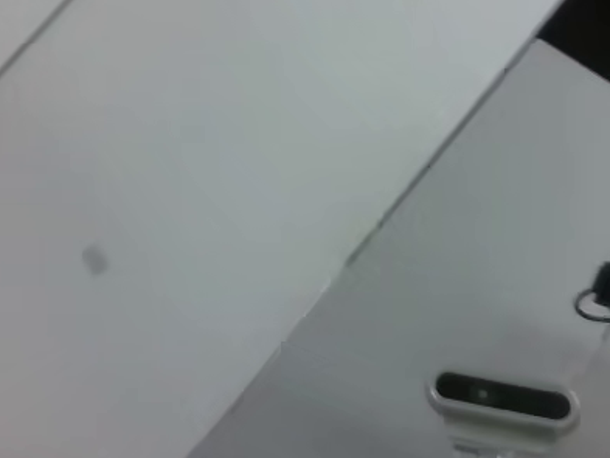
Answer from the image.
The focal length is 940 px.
What's the camera depth reading for point column 232, row 70? Round it.
=> 1.0 meters.
how far away is point column 500, row 246 from point column 368, row 339
Round it.
=> 0.3 meters.
How far apart, point to point, are point column 561, row 255 and point column 69, row 266? Round it.
=> 1.0 meters.
which of point column 500, row 246 and point column 326, row 253 does the camera see from farther away
=> Point column 500, row 246.
